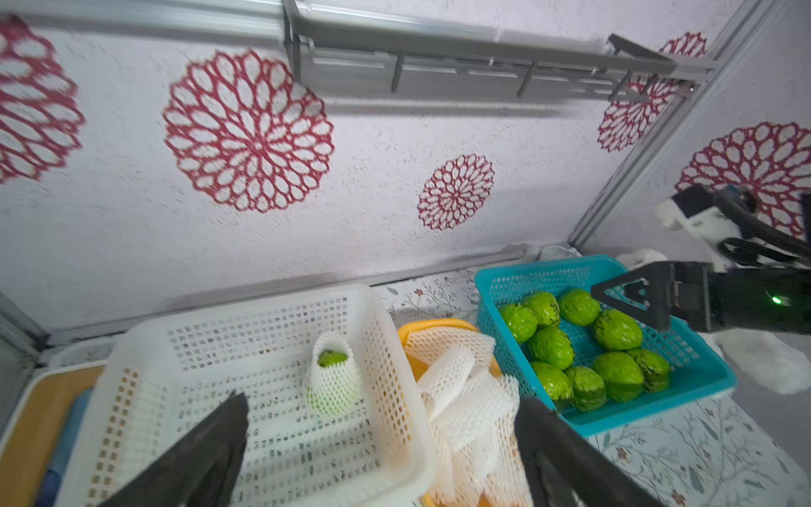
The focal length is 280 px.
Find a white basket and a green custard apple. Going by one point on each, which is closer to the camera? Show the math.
White basket: pixel (361, 458), depth ≈ 38.4 cm
Green custard apple: pixel (618, 331), depth ≈ 52.4 cm
Depths: 38.4 < 52.4
Answer: white basket
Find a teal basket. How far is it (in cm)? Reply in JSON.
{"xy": [702, 375], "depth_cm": 46.1}
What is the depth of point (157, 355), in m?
0.379
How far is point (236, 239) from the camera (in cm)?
46.6
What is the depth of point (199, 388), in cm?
41.3
